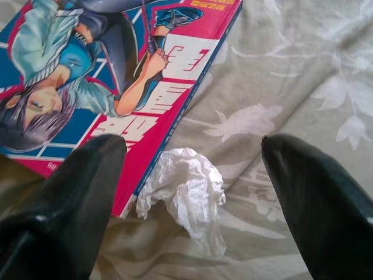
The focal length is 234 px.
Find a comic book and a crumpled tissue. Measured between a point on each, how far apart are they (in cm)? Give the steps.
Comic book: at (111, 87), depth ≈ 17.2 cm
Crumpled tissue: at (185, 195), depth ≈ 16.8 cm
Offset in the image plane ≈ 9.6 cm
Depth offset = 17.2 - 16.8 = 0.4 cm
Distance = √(offset in the image plane² + depth offset²) = √(9.6² + 0.4²) = 9.6 cm
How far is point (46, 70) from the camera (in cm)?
17.0
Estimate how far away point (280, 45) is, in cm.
20.8
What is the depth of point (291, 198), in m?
0.081
